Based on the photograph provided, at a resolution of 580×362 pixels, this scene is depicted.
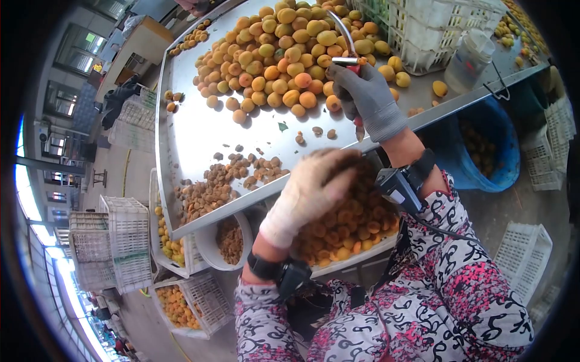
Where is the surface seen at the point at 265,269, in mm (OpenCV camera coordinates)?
(-38, 132, 254)

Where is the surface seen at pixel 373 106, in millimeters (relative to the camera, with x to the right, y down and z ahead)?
(94, -85, 183)

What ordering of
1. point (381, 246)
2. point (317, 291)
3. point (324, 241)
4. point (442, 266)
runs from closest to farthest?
point (442, 266), point (317, 291), point (381, 246), point (324, 241)

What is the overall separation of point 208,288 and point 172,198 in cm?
61.6

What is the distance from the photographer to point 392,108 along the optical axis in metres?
0.18

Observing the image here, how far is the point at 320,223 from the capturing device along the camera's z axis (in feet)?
1.60

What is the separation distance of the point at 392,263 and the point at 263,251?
0.898ft

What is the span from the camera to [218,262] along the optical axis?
0.67 metres

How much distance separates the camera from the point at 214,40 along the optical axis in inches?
24.87

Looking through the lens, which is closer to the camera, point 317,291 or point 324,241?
point 317,291

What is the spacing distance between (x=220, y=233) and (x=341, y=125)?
2.178 feet

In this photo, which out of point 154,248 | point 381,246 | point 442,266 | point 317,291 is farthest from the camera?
point 154,248

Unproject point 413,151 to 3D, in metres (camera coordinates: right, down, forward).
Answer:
(0.150, -0.037, 0.187)

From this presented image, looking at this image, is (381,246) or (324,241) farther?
(324,241)

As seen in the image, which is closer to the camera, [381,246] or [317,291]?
[317,291]

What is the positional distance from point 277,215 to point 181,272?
0.76 meters

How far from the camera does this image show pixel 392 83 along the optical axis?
356 millimetres

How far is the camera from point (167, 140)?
0.58 meters

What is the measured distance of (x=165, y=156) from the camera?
554mm

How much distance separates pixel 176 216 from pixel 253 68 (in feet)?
1.69

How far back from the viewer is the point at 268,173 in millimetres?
424

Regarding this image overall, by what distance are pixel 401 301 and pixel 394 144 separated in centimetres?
24.5

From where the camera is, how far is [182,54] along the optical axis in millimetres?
680
